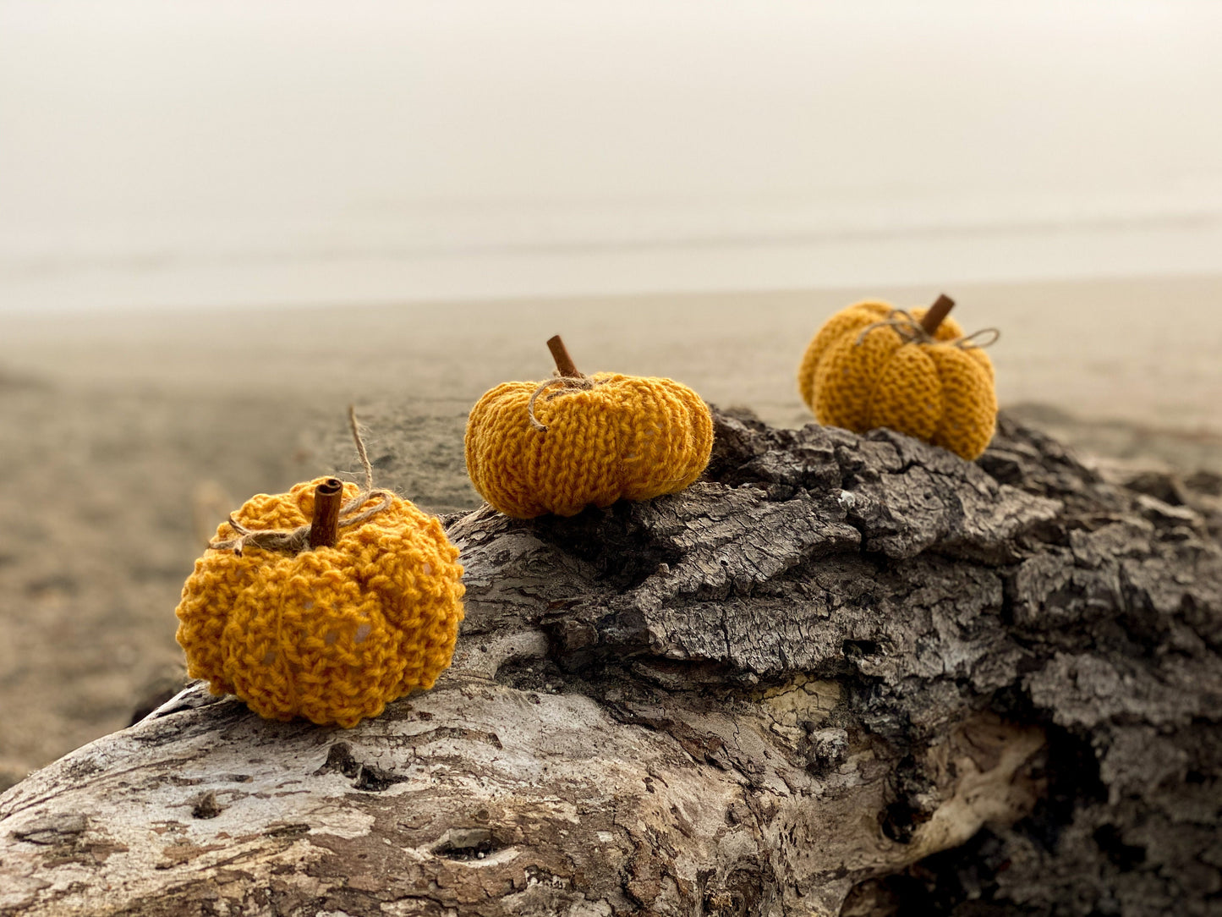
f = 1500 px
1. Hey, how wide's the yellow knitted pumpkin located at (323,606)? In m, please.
The yellow knitted pumpkin located at (323,606) has a width of 0.087 m.
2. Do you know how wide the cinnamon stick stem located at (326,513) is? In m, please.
The width across the cinnamon stick stem located at (326,513) works out to 0.008 m.
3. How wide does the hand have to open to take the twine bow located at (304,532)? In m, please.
For the twine bow located at (304,532), the width is 0.054 m.
